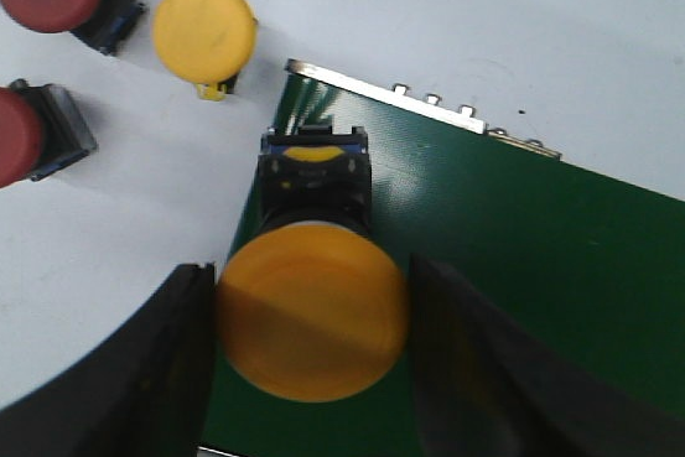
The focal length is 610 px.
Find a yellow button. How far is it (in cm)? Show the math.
Location: (312, 297)
Opposite edges: (312, 224), (312, 401)
Size in the image = 401 - 224 = 177 px
Real size ≈ 3.3 cm
Distance from the camera = focal length * real size / size in the image = 610 * 3.3 / 177 = 11.4 cm
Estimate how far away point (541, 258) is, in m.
0.244
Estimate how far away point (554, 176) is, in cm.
24.1
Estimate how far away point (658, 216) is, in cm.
24.4
